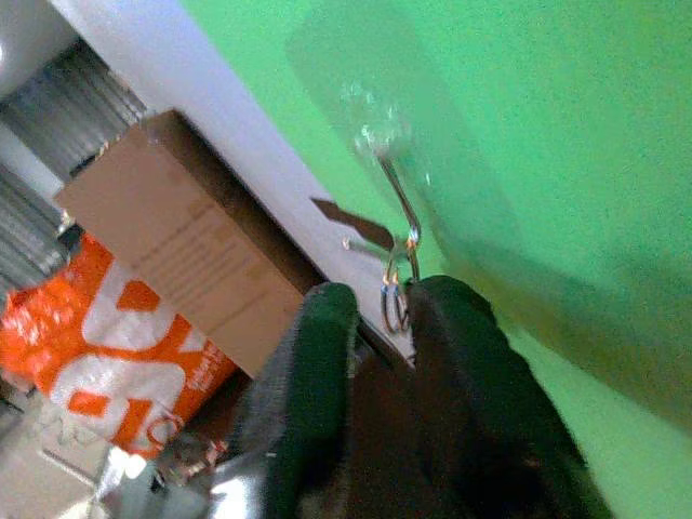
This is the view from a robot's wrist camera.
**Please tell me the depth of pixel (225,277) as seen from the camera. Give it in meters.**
0.602 m.

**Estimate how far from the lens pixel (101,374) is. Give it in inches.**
26.0 in.

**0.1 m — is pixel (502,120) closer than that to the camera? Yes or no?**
Yes.

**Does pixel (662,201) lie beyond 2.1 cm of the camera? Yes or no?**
Yes.

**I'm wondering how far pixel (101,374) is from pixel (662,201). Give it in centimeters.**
75.6 cm.

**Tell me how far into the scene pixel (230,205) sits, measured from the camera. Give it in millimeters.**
595 mm.

